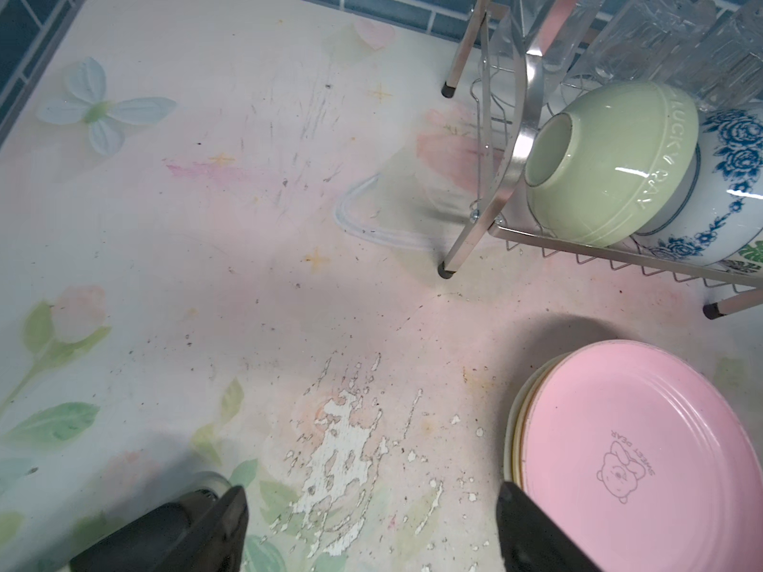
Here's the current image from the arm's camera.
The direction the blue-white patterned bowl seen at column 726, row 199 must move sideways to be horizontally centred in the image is left.
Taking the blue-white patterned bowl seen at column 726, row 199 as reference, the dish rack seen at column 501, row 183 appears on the left side in the photo.
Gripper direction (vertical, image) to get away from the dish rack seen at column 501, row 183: down.
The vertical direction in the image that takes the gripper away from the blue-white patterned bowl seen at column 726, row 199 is down.
